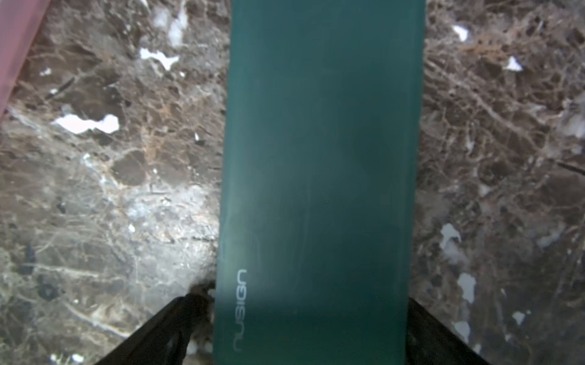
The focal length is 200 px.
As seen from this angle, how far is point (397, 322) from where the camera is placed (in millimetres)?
70

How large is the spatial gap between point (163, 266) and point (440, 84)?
6.05 inches

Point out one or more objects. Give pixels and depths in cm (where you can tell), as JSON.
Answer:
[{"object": "green case", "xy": [319, 158]}, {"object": "bench", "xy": [126, 189], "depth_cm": 9.9}]

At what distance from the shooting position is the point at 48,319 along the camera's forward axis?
10.1cm

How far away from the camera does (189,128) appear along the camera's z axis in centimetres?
9.8

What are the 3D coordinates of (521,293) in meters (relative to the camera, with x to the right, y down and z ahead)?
(0.108, 0.046, 0.095)

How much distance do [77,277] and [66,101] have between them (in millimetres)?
80

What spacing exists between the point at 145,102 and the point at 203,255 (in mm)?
74

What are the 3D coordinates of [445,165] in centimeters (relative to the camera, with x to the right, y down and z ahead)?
(7.3, -0.9, 9.6)

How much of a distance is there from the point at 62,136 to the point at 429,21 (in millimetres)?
181

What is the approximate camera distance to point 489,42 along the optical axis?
9.4 cm

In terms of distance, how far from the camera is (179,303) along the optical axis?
0.282 ft

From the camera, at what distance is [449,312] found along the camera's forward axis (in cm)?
9.6

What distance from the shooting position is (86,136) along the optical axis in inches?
3.89

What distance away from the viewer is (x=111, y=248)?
99 mm
